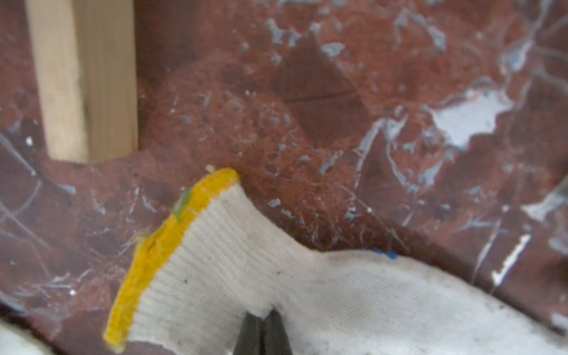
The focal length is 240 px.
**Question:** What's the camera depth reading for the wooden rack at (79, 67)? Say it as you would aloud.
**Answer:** six centimetres

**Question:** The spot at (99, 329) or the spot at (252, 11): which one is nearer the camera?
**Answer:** the spot at (252, 11)

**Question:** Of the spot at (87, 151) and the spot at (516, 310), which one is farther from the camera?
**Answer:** the spot at (516, 310)

